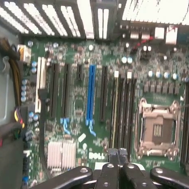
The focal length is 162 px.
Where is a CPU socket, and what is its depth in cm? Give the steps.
Location: (158, 127)
Opposite edges: (156, 156), (159, 105)
Apparent size = √((159 - 156)² + (156 - 105)²) = 51 px
Actual size ≈ 8.6 cm
Distance from the camera = focal length · actual size / apparent size = 162 · 8.6 / 51 = 27.3 cm
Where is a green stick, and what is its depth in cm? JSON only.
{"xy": [115, 115], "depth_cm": 27.1}
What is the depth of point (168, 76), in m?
0.274
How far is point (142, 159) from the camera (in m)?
0.276
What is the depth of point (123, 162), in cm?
12.4
